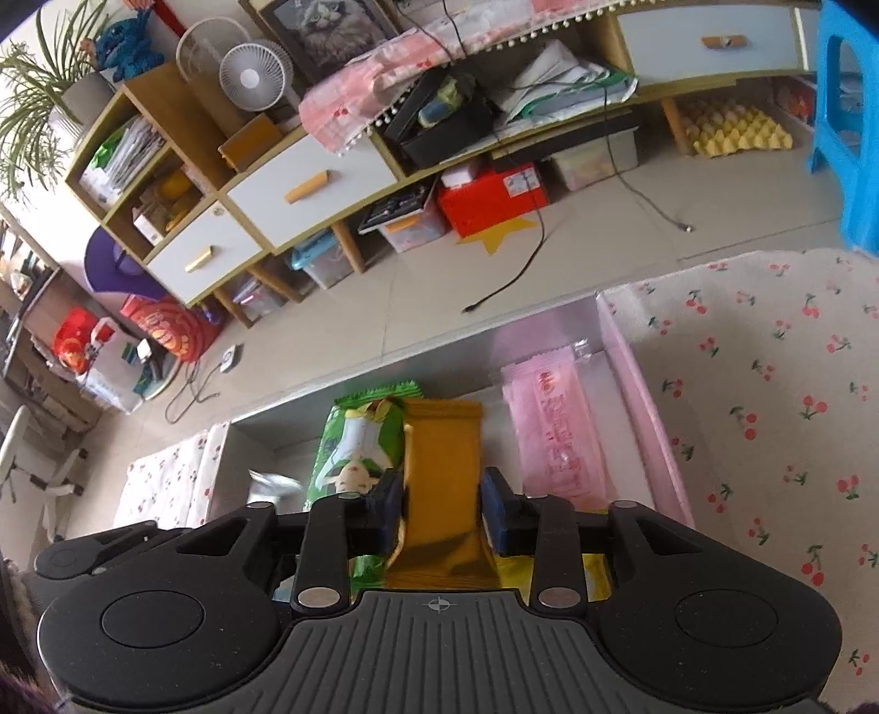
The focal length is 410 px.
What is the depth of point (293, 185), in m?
0.80
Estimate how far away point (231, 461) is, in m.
0.25
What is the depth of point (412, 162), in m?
0.80
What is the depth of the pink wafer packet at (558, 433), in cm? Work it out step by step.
True size: about 3.5 cm
Edges: (518, 443), (594, 426)
Size in the image = sqrt((594 - 518)^2 + (443 - 426)^2) = 78 px
Distance = focal length * true size / size in the image = 410 * 3.5 / 78 = 18.4 cm
